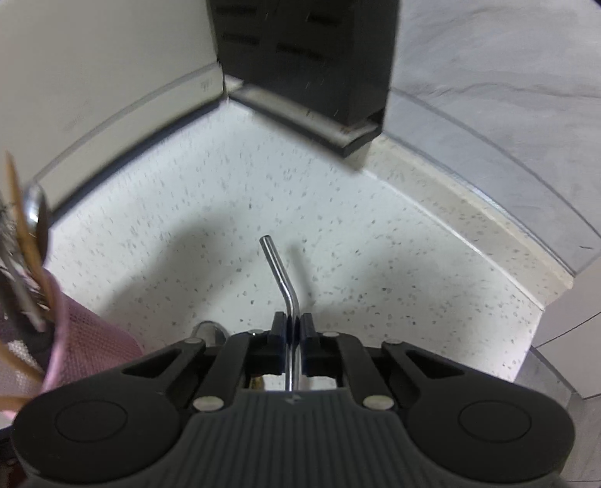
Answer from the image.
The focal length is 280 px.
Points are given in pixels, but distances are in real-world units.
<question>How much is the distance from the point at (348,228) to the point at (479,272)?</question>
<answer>11.8 centimetres</answer>
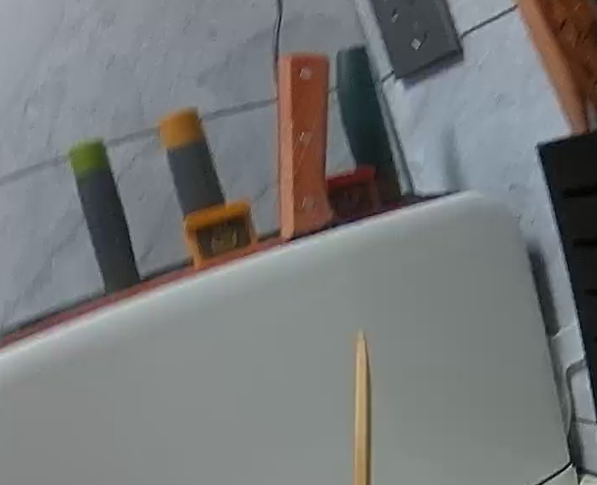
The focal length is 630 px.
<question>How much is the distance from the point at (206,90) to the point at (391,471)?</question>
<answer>31.8 centimetres</answer>
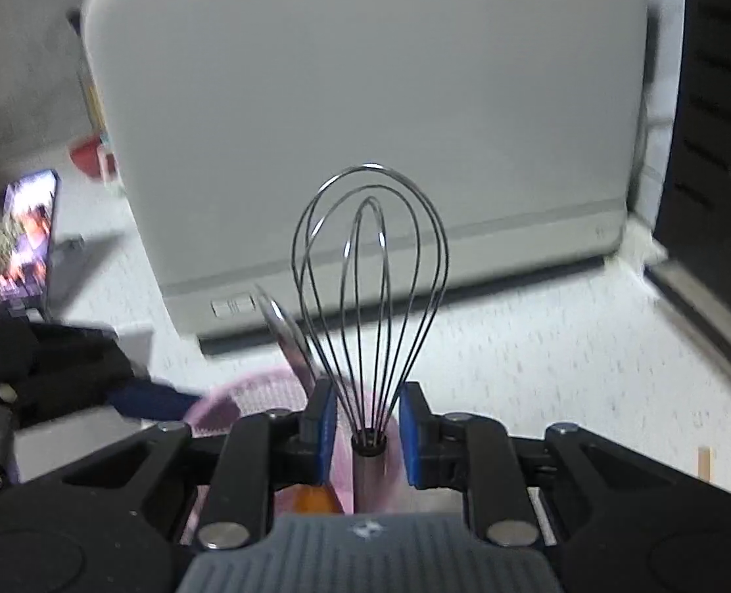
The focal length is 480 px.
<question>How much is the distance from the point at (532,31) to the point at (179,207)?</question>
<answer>24.5 centimetres</answer>
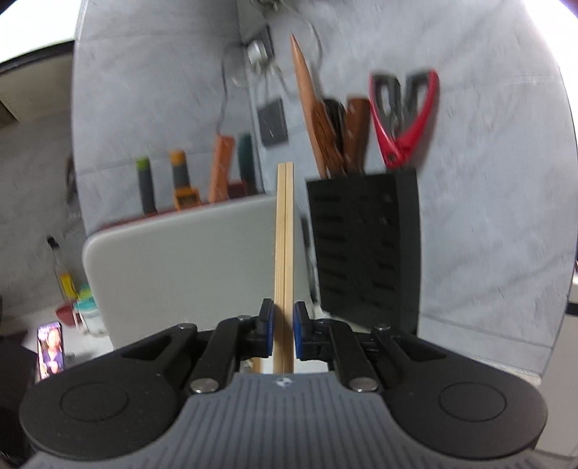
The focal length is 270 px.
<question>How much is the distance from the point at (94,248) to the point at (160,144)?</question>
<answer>26.2 centimetres</answer>
